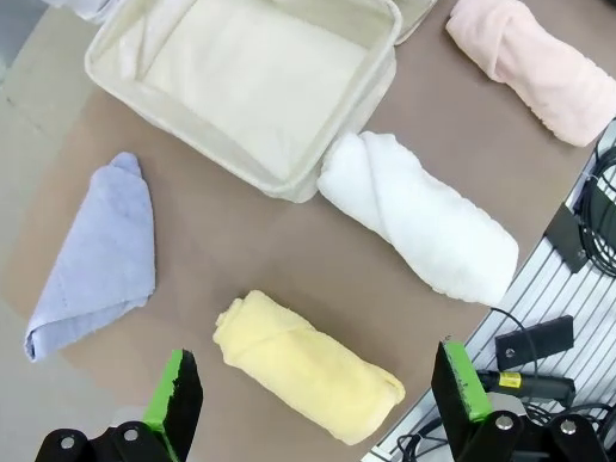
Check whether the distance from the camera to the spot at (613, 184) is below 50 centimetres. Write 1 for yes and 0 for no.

0

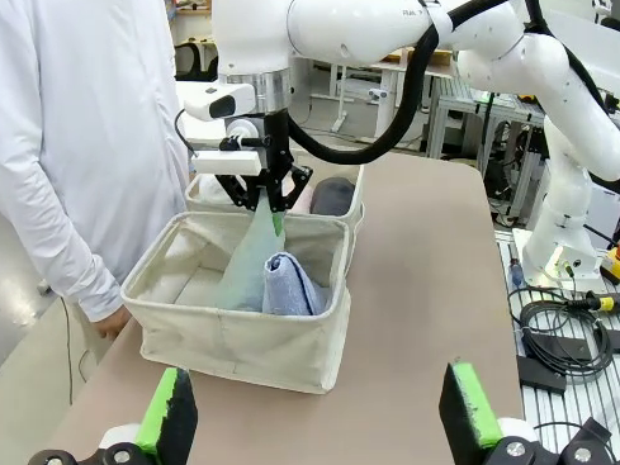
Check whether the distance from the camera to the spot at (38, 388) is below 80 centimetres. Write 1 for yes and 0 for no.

0

